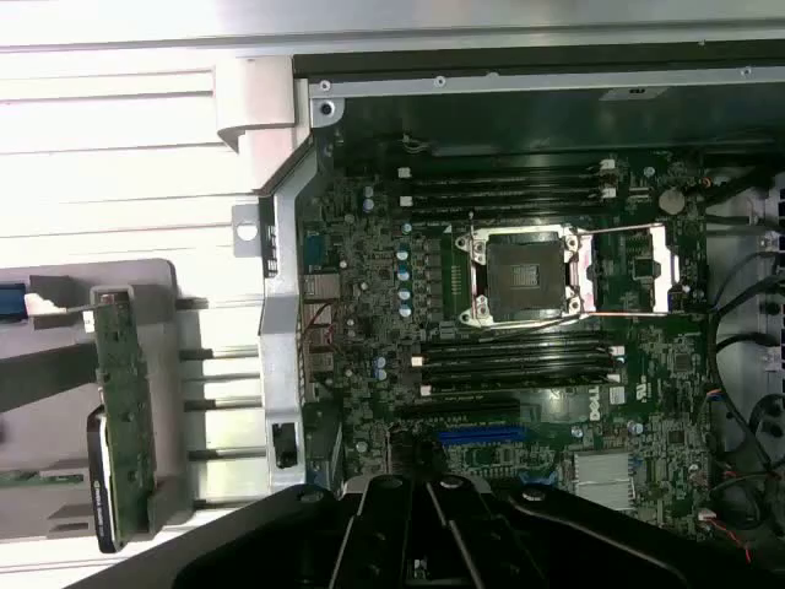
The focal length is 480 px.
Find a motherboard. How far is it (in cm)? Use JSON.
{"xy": [505, 312], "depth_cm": 36.0}
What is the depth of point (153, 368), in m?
0.370
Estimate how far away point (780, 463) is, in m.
0.347
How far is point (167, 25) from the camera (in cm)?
36.5
